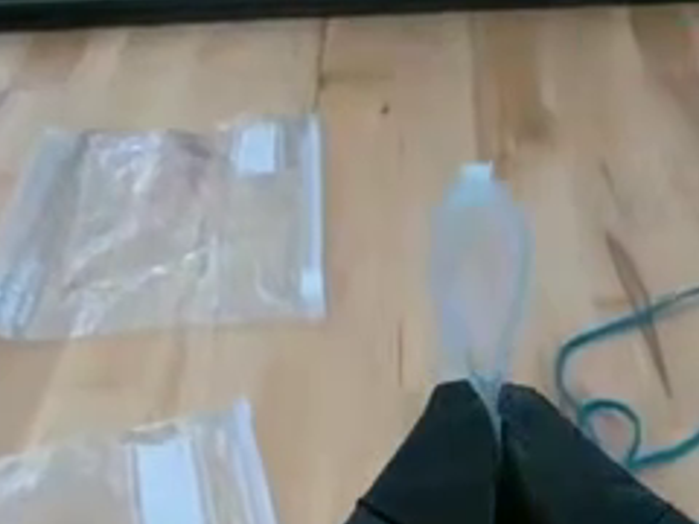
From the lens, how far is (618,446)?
0.337 m

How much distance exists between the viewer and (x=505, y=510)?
0.274ft

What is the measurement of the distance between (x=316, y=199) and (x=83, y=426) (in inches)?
6.30

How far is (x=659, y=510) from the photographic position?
0.072 m

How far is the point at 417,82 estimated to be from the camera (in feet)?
1.788

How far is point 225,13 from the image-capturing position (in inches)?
24.50

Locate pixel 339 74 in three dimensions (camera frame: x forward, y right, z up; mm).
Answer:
(559, -5, 110)

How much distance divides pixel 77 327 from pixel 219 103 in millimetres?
183

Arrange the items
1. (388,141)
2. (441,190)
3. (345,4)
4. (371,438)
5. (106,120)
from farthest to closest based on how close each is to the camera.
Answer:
(345,4) > (106,120) > (388,141) > (441,190) > (371,438)

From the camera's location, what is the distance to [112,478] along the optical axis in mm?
350

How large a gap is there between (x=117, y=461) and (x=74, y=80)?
304 millimetres

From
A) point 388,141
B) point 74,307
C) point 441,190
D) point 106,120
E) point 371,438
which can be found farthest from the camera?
point 106,120

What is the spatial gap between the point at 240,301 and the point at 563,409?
0.148 m

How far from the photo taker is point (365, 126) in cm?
51.5

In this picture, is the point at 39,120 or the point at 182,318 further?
the point at 39,120

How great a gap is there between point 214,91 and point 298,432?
0.264 metres

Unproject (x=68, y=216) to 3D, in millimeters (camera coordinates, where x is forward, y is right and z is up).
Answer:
(476, -139, 22)

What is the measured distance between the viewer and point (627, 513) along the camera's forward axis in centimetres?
7.2

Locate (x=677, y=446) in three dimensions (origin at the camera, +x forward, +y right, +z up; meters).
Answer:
(0.334, 0.118, -0.067)

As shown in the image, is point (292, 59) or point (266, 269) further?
point (292, 59)

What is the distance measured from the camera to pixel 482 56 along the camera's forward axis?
1.845ft

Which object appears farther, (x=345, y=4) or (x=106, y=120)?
(x=345, y=4)

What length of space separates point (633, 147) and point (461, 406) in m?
0.409
